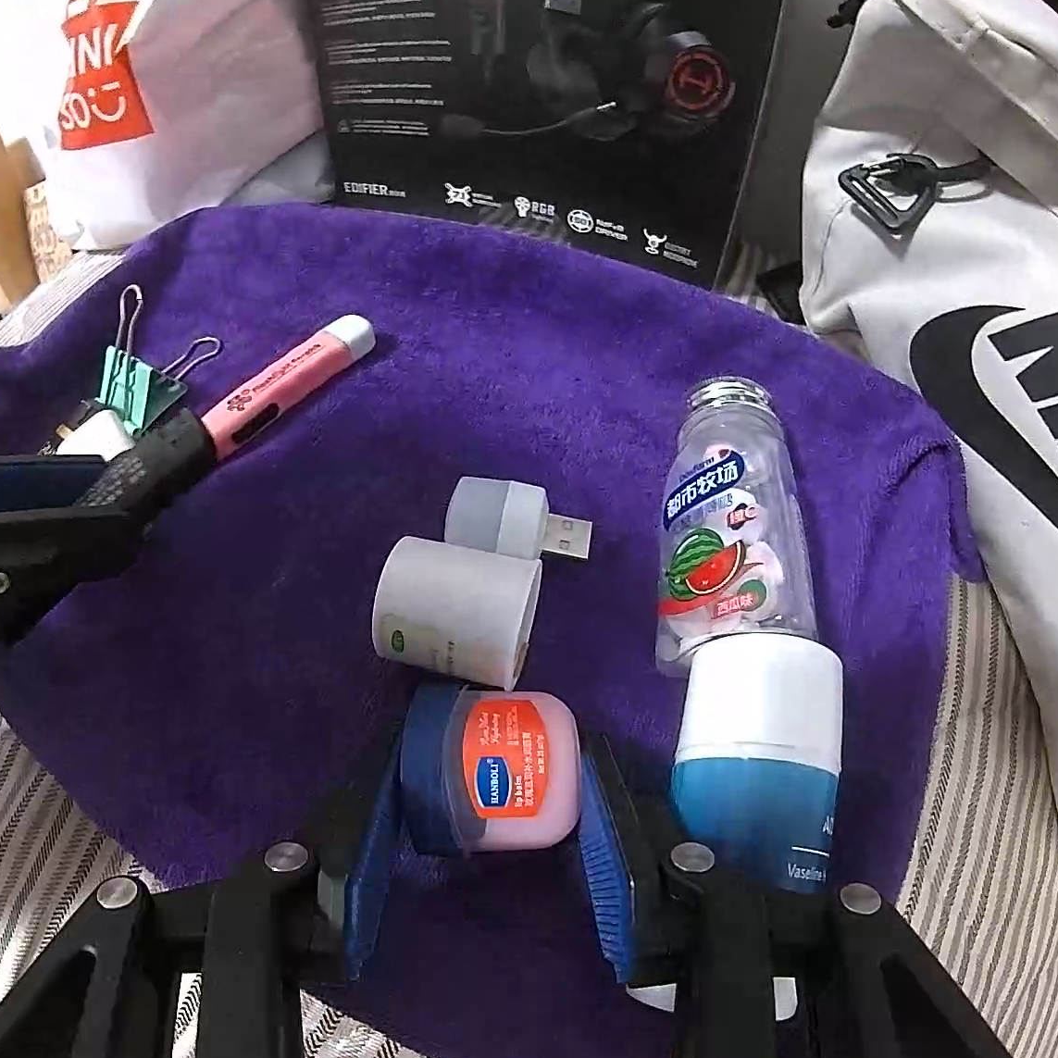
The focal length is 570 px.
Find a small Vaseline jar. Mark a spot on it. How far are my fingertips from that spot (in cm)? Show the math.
Where the fingertips would meet: at (494, 761), depth ≈ 12.9 cm
Small Vaseline jar: at (490, 766), depth ≈ 10.5 cm
Forward = object depth - fingertip depth = 10.5 - 12.9 = -2.4 cm
Right of the fingertips ≈ -0.1 cm
Down from the fingertips ≈ -0.6 cm
Straight-line distance = √(forward² + right² + down²) = √((-2.4)² + (-0.1)² + (-0.6)²) = 2.5 cm
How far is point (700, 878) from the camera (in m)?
0.071
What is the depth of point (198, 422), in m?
0.127
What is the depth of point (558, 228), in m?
0.219
